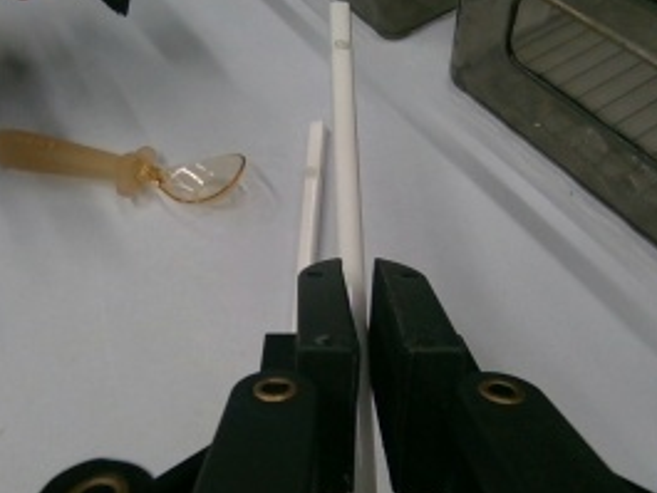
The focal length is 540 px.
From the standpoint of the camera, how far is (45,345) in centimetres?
19.6

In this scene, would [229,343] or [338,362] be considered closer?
[338,362]

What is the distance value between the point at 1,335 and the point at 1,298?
0.018 m

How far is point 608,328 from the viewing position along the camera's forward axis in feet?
0.598

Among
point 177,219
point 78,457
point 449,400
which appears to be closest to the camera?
point 449,400

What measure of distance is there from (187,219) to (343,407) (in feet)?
0.545

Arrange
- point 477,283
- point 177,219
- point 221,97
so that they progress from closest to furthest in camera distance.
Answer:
point 477,283
point 177,219
point 221,97

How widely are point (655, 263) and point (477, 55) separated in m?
0.107

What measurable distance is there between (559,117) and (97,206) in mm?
192

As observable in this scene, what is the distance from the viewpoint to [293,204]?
223mm

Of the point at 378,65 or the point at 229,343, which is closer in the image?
the point at 229,343

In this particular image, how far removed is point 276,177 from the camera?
0.233 metres

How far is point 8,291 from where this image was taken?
0.693 feet

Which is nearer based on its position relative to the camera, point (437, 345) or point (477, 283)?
point (437, 345)

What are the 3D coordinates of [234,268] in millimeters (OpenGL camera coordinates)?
(-37, -9, -208)

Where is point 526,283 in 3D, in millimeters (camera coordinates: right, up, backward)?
(70, -13, -194)

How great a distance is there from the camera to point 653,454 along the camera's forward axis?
160 millimetres

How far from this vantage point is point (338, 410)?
0.073 m

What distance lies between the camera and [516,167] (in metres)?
0.224

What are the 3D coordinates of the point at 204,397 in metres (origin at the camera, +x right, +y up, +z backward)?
(-0.042, -0.051, -0.180)

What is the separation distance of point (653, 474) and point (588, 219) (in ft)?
0.299

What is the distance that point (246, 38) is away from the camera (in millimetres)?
290
